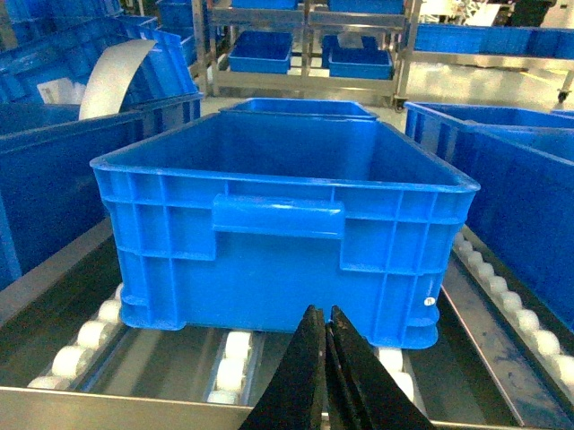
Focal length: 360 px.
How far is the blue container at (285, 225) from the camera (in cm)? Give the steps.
Actual size: about 28.5 cm
Opposite edges: (110, 213), (452, 238)
Size in pixels = sqrt((452 - 110)^2 + (238 - 213)^2) = 343 px
Depth = focal length * actual size / size in pixels = 360 * 28.5 / 343 = 29.9 cm
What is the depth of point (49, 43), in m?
0.667
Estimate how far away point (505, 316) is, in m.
0.429
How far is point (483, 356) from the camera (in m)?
0.311
